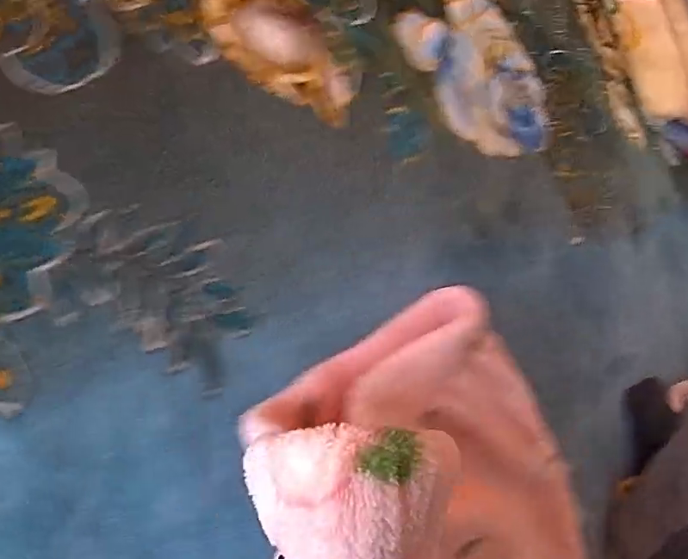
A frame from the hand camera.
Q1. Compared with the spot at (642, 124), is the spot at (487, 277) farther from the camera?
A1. no

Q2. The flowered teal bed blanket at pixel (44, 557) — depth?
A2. That's 16.6 cm.

